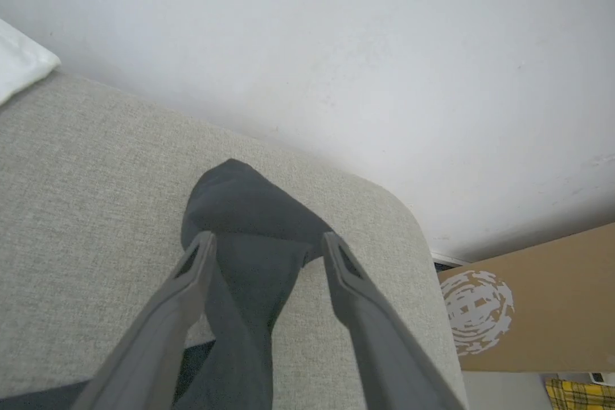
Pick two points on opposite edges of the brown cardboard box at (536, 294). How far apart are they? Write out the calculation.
Real size ≈ 25.3 cm
Opposite edges: (536, 245), (537, 372)
Size in the image = √((537 - 536)² + (372 - 245)²) = 127 px
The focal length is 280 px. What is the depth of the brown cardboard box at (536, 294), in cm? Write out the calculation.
Depth = focal length × real size / size in the image = 280 × 25.3 / 127 = 55.8 cm
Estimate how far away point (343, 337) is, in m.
0.203
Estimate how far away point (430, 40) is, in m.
0.271
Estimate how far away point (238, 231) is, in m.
0.193
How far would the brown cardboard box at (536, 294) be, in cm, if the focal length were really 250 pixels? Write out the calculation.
Depth = focal length × real size / size in the image = 250 × 25.3 / 127 = 49.8 cm
